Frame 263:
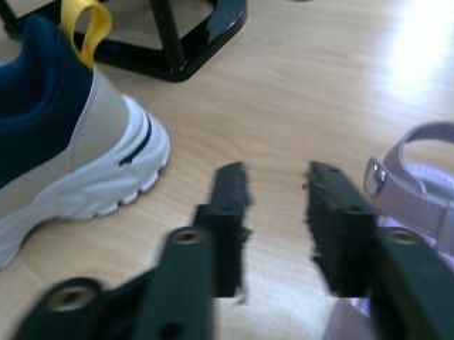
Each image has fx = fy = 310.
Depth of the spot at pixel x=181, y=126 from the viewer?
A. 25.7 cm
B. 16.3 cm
A

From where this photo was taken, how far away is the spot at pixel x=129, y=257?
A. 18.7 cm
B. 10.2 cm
A

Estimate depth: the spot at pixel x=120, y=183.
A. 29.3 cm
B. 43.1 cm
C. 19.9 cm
C

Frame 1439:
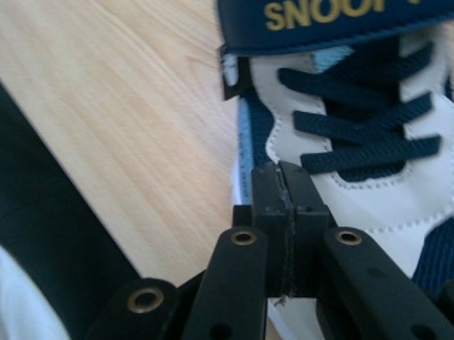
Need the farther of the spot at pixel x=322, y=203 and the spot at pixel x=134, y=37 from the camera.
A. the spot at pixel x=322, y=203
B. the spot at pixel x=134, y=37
B

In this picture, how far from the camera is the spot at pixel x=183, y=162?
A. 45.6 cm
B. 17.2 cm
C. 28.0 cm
B

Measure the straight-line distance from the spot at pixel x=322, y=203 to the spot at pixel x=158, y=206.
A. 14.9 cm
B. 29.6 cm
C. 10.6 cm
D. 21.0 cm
C

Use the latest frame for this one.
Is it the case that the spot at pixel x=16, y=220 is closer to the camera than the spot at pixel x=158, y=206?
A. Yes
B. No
B

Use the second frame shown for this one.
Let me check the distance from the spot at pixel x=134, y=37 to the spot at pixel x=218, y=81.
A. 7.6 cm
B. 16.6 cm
A

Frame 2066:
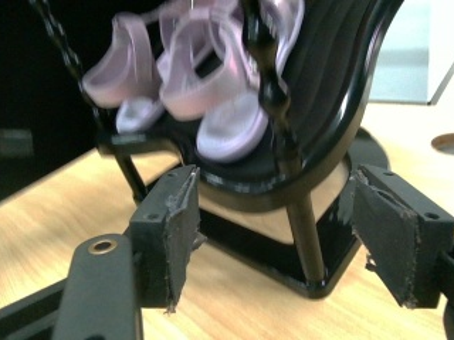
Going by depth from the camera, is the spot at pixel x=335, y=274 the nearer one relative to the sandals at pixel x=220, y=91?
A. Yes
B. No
B

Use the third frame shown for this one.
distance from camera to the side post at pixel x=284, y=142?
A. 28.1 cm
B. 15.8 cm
B

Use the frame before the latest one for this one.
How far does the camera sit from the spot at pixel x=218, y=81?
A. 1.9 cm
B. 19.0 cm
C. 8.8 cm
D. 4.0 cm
B

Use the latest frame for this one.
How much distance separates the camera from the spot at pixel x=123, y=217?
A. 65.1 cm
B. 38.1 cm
B

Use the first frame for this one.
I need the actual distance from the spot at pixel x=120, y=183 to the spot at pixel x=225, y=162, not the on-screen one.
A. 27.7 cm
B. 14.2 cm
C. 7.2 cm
C

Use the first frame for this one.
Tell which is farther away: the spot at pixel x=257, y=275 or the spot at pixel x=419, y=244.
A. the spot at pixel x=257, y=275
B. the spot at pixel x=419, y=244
A

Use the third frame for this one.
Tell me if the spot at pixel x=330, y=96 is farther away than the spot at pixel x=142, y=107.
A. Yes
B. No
B

